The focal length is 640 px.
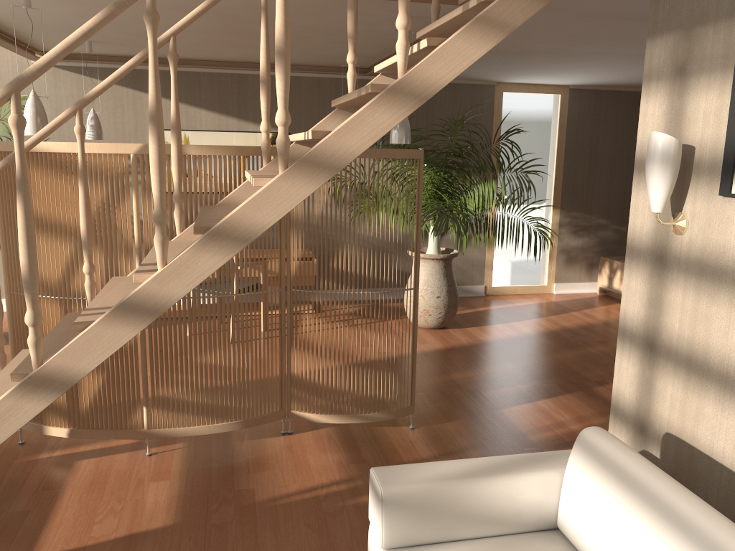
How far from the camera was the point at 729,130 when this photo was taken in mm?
1993

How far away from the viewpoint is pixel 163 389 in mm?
3366

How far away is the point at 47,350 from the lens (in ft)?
8.08

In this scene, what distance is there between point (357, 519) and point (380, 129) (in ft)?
5.67

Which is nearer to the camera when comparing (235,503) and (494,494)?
(494,494)

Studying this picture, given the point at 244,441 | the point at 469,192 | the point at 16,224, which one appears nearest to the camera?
the point at 16,224

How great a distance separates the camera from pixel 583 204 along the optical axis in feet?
24.6

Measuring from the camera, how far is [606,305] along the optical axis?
7.07 m

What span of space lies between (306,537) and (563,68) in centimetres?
475

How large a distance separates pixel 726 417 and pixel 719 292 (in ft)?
1.34

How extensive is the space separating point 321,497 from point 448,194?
3.36 m

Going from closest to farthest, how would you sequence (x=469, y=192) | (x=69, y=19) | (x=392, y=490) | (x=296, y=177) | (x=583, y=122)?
(x=392, y=490) < (x=296, y=177) < (x=69, y=19) < (x=469, y=192) < (x=583, y=122)

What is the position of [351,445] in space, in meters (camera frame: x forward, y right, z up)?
(3.57, -0.09, -0.96)

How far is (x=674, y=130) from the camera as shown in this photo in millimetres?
2269

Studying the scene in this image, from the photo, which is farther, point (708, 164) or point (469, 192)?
point (469, 192)

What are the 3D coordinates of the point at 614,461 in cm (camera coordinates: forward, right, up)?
(194, 75, -57)

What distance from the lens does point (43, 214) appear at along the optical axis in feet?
10.4

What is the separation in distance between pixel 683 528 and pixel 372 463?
6.40 ft

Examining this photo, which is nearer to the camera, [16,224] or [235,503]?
[235,503]

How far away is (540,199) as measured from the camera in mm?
7387

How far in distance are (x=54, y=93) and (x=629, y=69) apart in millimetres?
5374

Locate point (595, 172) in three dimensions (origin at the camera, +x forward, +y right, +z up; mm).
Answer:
(7453, 2668, 1206)

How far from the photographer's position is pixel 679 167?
2.16 metres
